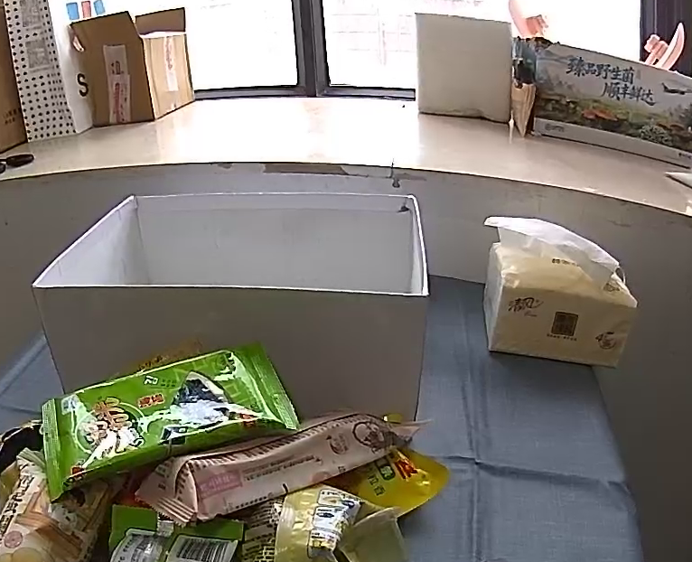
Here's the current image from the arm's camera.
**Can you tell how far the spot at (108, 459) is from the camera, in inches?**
10.6 inches

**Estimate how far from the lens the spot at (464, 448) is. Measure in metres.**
0.396 metres

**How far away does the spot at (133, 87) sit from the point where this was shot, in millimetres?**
905 millimetres

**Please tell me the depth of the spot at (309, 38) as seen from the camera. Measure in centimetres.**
106.6 centimetres

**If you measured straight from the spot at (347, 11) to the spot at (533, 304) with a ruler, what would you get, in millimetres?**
825 millimetres

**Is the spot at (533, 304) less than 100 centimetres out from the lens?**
Yes

